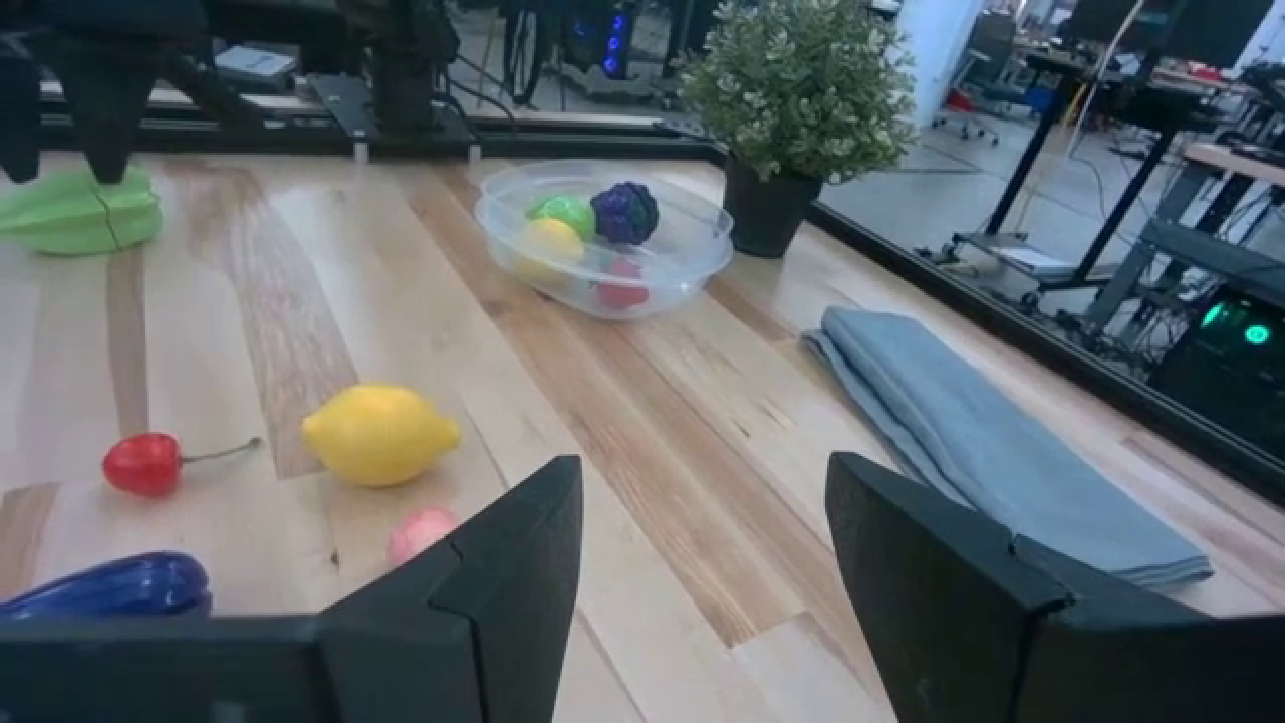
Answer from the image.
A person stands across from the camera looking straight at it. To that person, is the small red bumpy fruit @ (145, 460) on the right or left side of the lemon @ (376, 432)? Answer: Right.
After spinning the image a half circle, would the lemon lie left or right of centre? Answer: Right.
